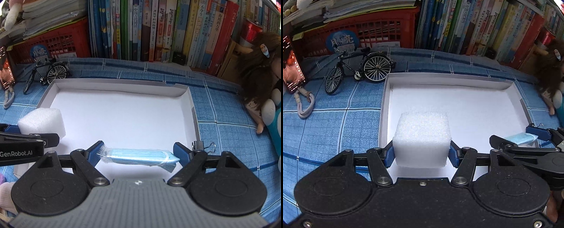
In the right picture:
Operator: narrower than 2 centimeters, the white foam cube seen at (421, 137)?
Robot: No.
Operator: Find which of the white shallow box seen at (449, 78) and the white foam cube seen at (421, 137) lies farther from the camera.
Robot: The white shallow box, I'd say.
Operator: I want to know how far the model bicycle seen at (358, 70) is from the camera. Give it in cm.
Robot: Looks like 25.9 centimeters.
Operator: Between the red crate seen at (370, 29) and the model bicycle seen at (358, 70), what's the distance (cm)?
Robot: 9.9 centimeters or so.
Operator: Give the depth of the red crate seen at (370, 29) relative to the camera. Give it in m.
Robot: 0.240 meters or so.
